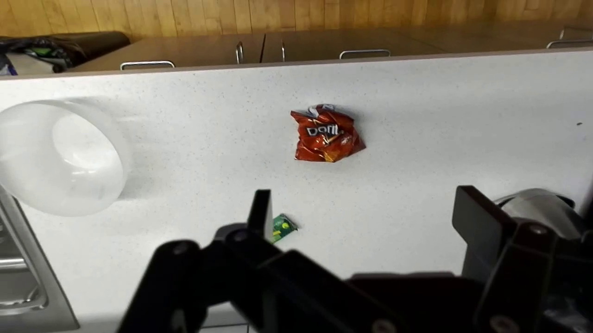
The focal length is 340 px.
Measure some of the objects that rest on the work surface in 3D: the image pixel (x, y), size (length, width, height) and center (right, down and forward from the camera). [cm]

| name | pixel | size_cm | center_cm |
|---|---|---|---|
| red Doritos chip bag | [326, 134] | [12.0, 10.4, 5.4] | [5.2, -6.2, 59.4] |

